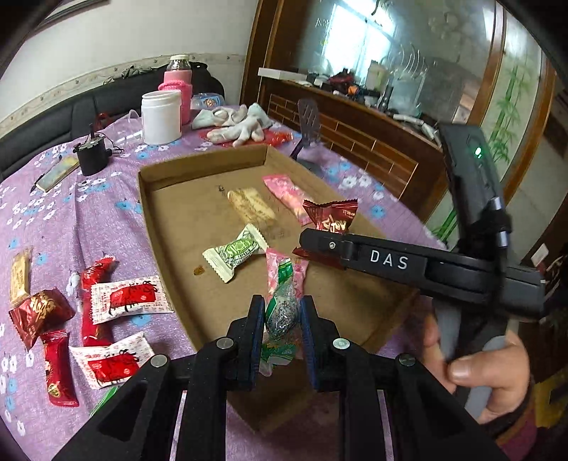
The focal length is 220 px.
### The green-white candy @ (234, 254) and the shallow cardboard box @ (170, 199): which one is nearer to the camera?
green-white candy

### Guess how far the surface at (135, 279) is from the lens. (Unit: cm) Roughly is fine. Digits only.
16

### Any idea how far the white jar @ (160, 117) is from the shallow cardboard box @ (170, 199), in cm? Roughly is fine. Digits only.
21

### What depth does the camera see the pink-sleeved bottle @ (178, 85) at, in cm? Roughly is fine. Digits only.
35

### From the camera's viewpoint, is the purple stand @ (309, 124) closer in than the surface at (187, 322)? Yes or no?
no

